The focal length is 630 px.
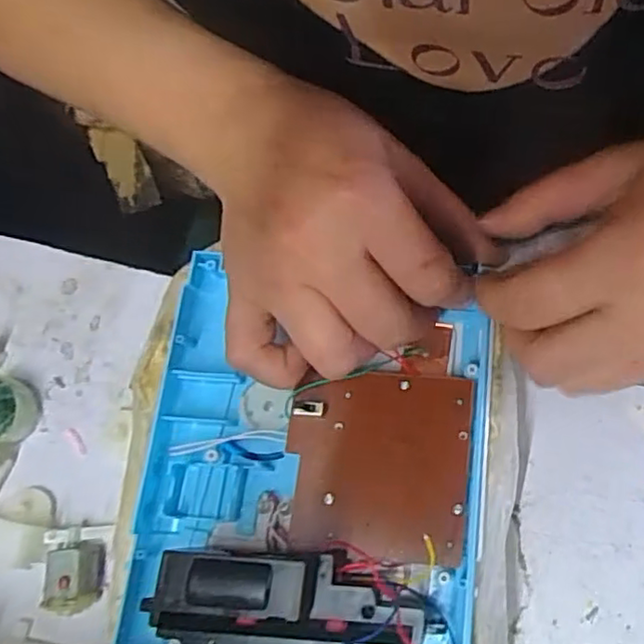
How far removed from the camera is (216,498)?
272 mm

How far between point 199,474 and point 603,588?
17.8 centimetres

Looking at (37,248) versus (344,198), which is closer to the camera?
(344,198)

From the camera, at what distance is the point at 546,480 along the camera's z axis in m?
0.268

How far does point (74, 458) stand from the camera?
33.0cm

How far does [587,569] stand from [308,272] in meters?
0.175

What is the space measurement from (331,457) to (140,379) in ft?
0.285

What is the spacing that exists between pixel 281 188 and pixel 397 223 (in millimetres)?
44

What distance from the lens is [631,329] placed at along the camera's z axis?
19.3 centimetres

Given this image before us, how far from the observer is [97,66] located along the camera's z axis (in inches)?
11.57

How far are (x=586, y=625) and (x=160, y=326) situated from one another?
0.223m

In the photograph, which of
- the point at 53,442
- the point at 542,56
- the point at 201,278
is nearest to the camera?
the point at 542,56

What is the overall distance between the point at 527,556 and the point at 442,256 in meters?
0.140

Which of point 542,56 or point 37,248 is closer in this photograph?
point 542,56

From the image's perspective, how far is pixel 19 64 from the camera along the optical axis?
307 mm

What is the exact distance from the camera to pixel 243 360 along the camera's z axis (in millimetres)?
247

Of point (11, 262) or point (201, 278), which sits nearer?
point (201, 278)

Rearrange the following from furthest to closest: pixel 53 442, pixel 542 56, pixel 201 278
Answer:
pixel 53 442
pixel 201 278
pixel 542 56

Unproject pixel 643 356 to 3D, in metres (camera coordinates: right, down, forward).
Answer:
(0.112, 0.012, 0.199)

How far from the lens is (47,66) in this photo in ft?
0.989

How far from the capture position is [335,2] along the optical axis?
207 mm

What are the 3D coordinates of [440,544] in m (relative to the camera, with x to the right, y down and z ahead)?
(0.047, 0.085, 0.235)

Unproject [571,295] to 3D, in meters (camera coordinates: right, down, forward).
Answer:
(0.084, -0.009, 0.197)
